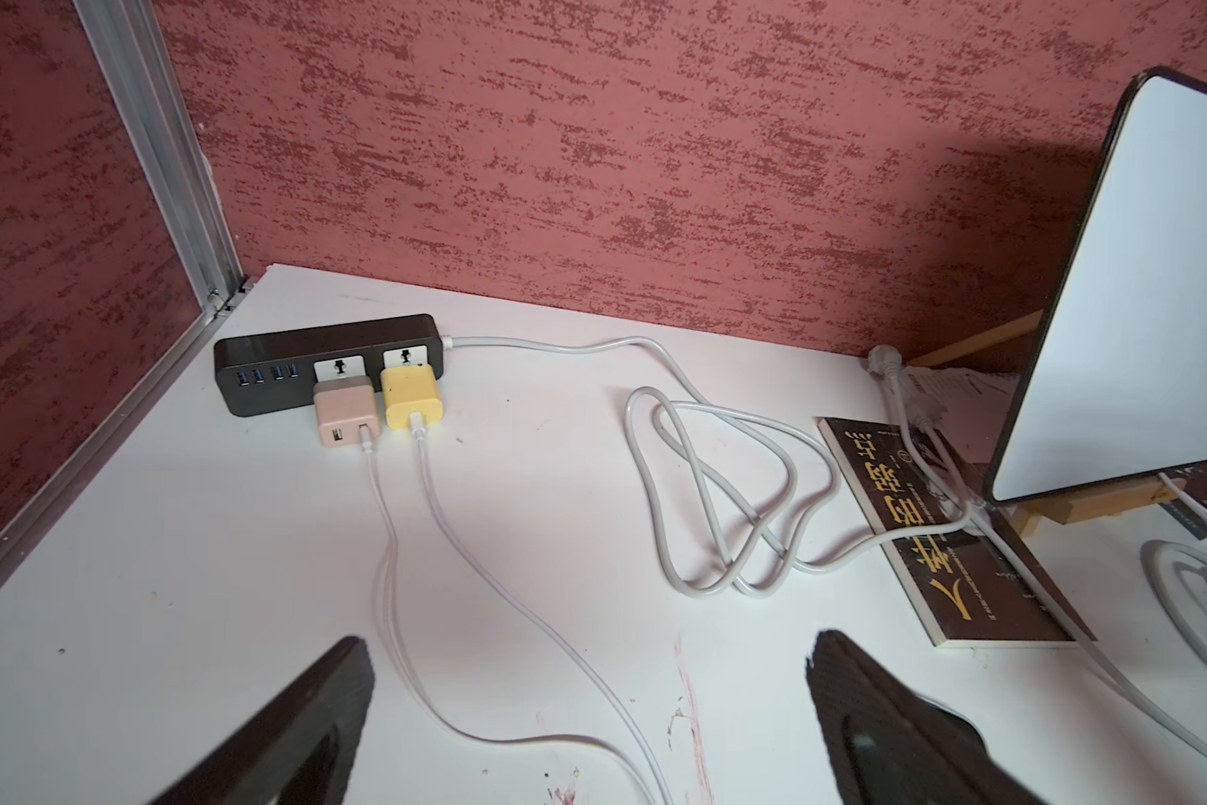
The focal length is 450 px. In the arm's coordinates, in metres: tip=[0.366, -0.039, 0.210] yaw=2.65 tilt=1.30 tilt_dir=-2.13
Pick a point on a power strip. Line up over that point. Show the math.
Power strip: pixel (284, 367)
Spot straight below the gripper: below the image
Error right in the image ≈ -0.197 m
Error up in the image ≈ 0.226 m
Image right, in the arm's axes = (cos(yaw), sin(yaw)) = (cos(2.65), sin(2.65)) = (-0.882, 0.472)
Image up, in the arm's axes = (-sin(yaw), cos(yaw)) = (-0.472, -0.882)
Move = error right × image right + error up × image up = -0.197 × (-0.882, 0.472) + 0.226 × (-0.472, -0.882) = (0.067, -0.292) m
New position = tip + move = (0.366, -0.039) + (0.067, -0.292) = (0.433, -0.331) m
Distance to move = √(0.067² + (-0.292)²) = 0.300 m
Already lined up (within 0.02 m)? 0.300 ≥ 0.02, so no
